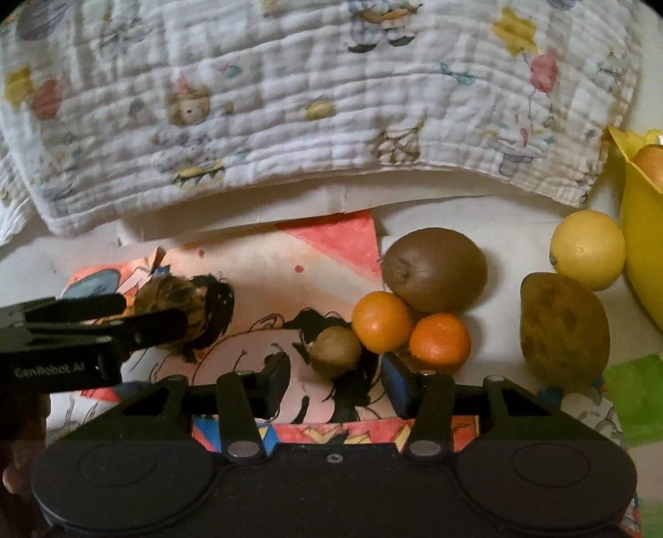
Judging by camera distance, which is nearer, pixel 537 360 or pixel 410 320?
pixel 537 360

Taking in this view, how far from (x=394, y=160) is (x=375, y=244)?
0.07 m

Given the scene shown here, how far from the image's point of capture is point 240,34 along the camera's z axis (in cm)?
12.1

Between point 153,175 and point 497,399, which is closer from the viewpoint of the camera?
point 497,399

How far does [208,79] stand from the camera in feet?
0.45

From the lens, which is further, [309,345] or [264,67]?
[309,345]

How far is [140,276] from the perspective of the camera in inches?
10.33

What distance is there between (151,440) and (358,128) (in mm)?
175

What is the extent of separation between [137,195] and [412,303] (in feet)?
0.61

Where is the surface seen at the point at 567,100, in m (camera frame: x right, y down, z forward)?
(0.144, -0.115, 0.126)

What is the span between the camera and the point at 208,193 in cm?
18.7

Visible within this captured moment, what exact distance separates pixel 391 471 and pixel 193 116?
0.20 metres

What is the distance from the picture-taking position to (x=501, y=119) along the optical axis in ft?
0.48

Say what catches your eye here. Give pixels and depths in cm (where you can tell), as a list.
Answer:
- kiwi (435, 269): 15.8 cm
- dull green-brown fruit (564, 331): 11.3 cm
- printed quilt (290, 104): 15.4 cm
- lemon (587, 248): 14.9 cm
- small brown fruit (335, 352): 15.7 cm
- yellow bowl (647, 248)

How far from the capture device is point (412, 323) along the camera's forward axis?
164mm

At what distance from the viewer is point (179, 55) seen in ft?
0.41

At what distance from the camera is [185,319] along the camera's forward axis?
16.3 cm

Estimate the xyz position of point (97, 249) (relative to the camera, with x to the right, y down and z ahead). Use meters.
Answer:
(-0.263, -0.039, 0.266)
